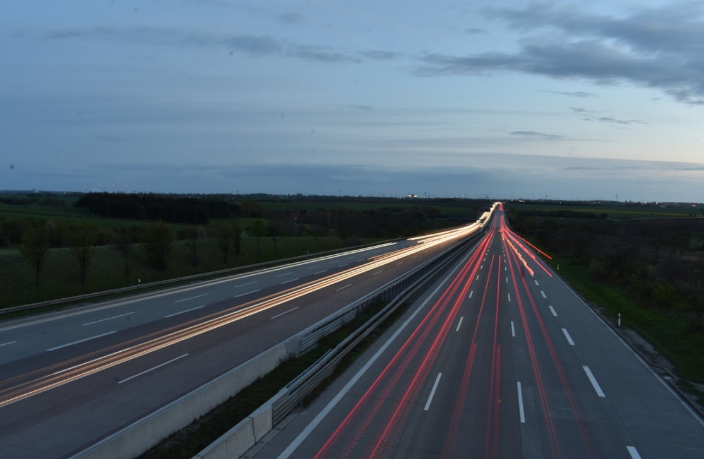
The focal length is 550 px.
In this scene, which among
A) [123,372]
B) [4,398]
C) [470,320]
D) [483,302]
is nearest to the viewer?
[4,398]

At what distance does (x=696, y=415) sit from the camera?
13.5 meters

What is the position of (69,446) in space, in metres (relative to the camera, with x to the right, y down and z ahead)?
(-5.21, 4.02, 10.20)

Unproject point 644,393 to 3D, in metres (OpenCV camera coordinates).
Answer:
(7.99, 4.48, 15.09)

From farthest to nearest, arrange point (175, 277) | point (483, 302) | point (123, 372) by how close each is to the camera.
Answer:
point (175, 277)
point (483, 302)
point (123, 372)

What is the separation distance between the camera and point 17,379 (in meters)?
14.2

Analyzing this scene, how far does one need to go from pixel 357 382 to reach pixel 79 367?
7702mm

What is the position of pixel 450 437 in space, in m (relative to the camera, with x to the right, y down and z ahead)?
(2.04, 4.30, 11.42)

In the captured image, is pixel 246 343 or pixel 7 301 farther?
pixel 7 301

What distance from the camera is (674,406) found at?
46.4 ft

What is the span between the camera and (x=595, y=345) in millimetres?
20719

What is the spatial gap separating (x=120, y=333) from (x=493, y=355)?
13152 millimetres

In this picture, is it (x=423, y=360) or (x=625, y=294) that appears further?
(x=625, y=294)

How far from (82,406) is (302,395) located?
4.89m

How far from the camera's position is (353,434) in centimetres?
1145

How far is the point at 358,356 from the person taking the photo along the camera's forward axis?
1778 cm

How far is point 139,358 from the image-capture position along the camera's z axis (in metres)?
16.4

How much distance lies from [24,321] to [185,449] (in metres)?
14.9

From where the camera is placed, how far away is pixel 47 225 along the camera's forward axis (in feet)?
143

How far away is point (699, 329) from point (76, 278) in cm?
3517

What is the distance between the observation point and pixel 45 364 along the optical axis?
1562 centimetres

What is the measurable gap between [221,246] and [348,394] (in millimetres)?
40897

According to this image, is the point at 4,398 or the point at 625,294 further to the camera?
the point at 625,294
